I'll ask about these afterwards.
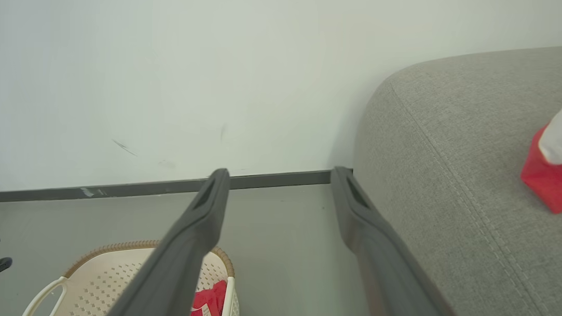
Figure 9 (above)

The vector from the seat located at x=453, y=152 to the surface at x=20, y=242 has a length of 37.6 inches.
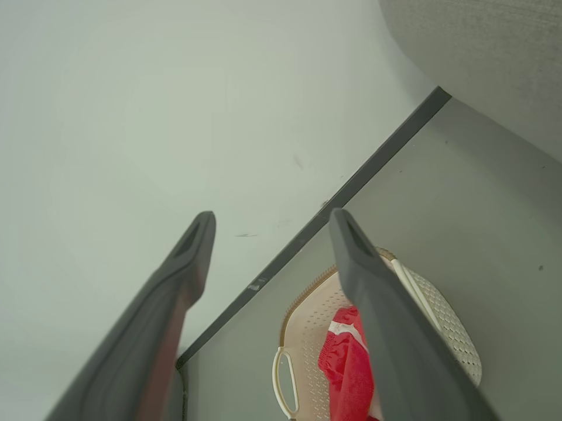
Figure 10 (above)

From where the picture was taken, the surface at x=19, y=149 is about 19.6 inches away.
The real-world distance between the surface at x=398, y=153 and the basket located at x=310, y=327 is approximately 16.6 inches.
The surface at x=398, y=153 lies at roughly 26.2 inches from the camera.
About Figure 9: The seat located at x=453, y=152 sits 9.6 inches from the camera.
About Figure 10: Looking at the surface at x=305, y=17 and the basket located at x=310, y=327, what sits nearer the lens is the surface at x=305, y=17.
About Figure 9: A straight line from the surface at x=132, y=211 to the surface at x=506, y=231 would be 28.9 inches long.
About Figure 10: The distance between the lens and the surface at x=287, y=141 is 23.6 inches.
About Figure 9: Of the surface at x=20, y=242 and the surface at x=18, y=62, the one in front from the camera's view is the surface at x=18, y=62.
